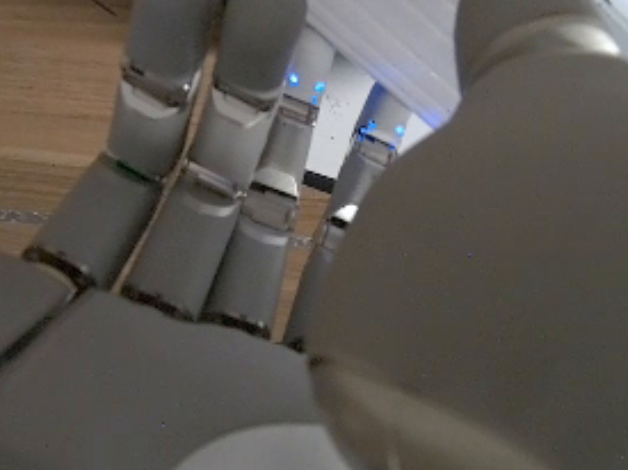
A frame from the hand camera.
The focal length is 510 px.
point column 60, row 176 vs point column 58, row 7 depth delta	0.104 m
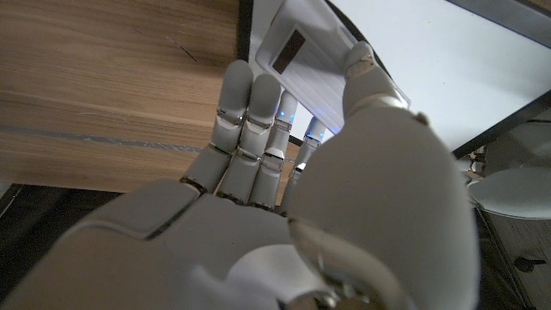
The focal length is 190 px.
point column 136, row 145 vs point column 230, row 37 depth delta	0.158 m
